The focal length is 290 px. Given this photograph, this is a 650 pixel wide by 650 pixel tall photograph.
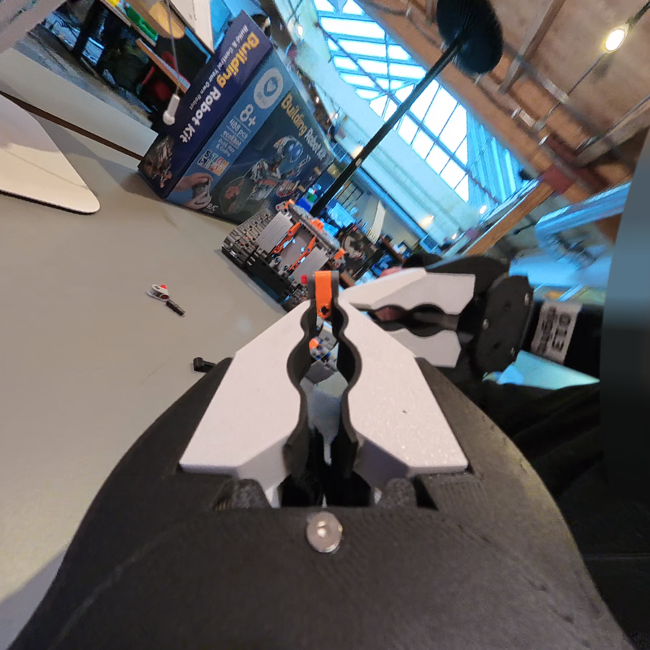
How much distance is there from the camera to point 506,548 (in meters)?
0.049

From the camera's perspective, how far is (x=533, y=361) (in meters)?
3.869

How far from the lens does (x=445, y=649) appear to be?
0.037 metres

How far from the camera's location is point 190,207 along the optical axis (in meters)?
0.439

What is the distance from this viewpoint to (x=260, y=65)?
0.333 meters

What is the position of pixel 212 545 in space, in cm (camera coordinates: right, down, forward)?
(-1.9, 3.6, 4.7)

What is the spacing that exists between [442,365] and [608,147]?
4.352 m

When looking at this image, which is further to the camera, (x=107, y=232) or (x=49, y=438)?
(x=107, y=232)

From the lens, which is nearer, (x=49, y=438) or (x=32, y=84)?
(x=49, y=438)

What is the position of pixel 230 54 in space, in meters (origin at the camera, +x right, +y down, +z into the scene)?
(-0.108, -0.307, 0.336)

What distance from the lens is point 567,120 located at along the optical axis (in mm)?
3402

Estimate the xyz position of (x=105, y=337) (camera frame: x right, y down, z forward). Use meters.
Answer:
(-0.137, 0.008, 0.182)

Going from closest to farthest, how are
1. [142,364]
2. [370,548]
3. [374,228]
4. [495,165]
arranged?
[370,548], [142,364], [374,228], [495,165]

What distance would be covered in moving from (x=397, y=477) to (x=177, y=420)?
0.180 ft

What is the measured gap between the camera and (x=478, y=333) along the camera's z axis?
19.9 centimetres

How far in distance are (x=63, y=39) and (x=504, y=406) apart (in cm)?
551.9

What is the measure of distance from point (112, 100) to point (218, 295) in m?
4.003

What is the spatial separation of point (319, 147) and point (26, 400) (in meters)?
0.566

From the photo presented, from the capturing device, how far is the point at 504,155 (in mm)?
4612

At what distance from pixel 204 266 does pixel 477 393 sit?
1.346ft

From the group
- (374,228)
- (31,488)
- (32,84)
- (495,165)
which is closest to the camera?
(31,488)

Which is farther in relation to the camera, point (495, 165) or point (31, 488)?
point (495, 165)

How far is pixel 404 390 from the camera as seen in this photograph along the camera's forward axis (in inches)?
3.22
